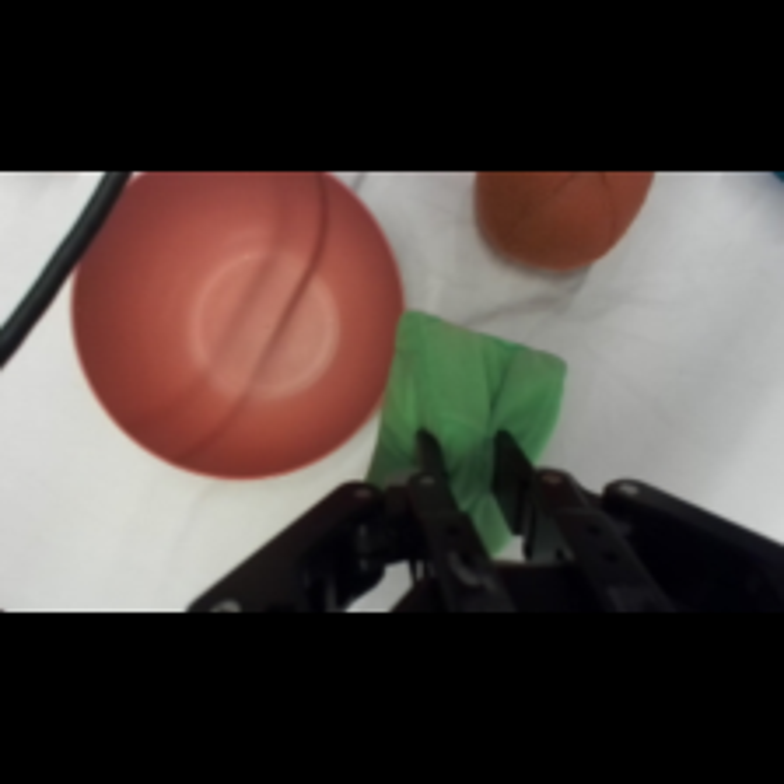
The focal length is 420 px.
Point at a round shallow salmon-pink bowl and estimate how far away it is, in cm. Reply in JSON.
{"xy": [236, 323], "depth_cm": 28.0}
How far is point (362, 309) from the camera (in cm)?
26.7
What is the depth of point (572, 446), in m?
0.29
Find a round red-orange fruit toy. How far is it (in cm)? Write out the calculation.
Location: (561, 222)
Edges: (481, 222), (631, 222)
Apparent size = 631 - 481 = 150 px
Real size ≈ 7.7 cm
Depth = focal length * real size / apparent size = 420 * 7.7 / 150 = 21.6 cm
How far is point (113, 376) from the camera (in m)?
0.24
